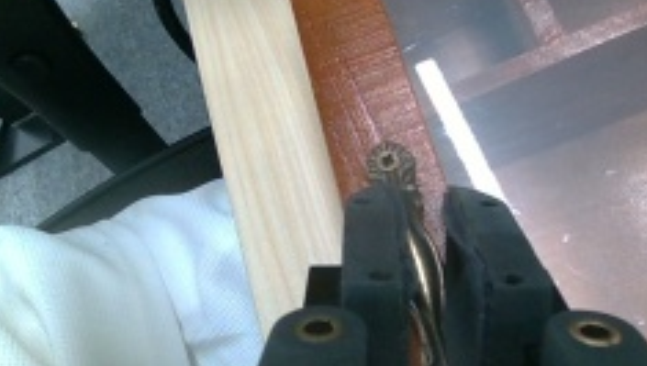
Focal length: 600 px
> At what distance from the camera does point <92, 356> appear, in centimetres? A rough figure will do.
About 29 cm
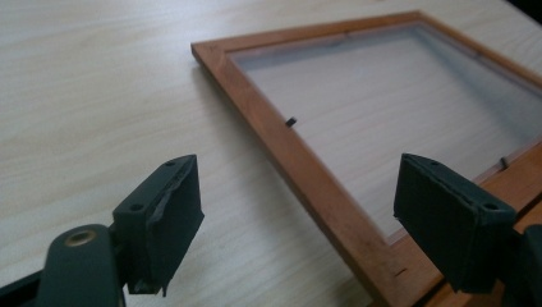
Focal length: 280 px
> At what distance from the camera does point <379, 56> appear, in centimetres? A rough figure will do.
About 27 cm
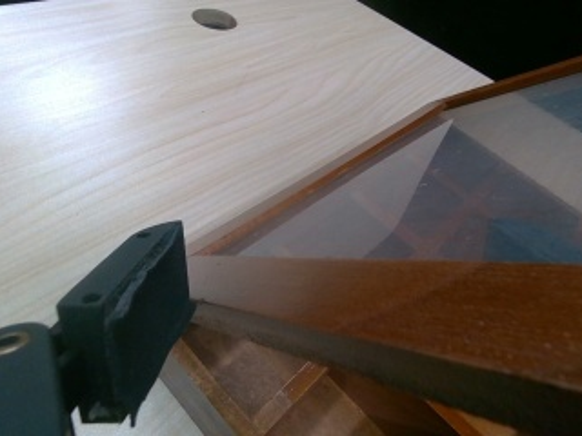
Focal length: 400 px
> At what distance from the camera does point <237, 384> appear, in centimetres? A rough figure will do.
About 19 cm
